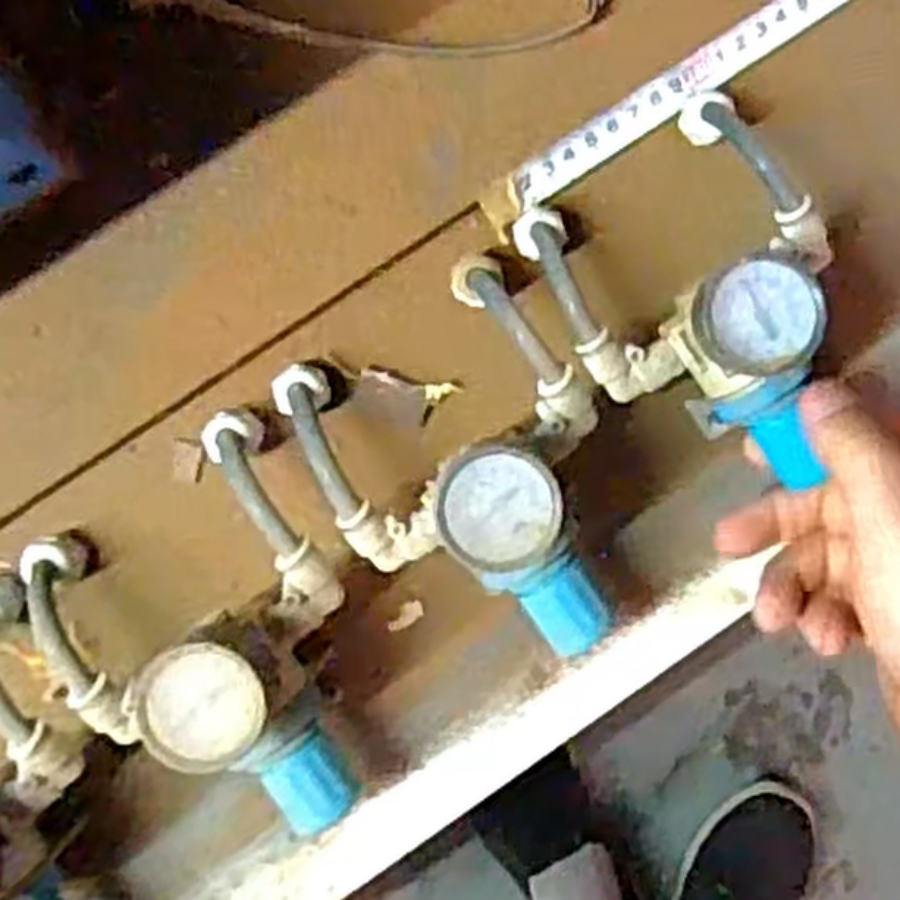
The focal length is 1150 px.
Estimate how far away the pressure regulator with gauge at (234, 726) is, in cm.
40.1
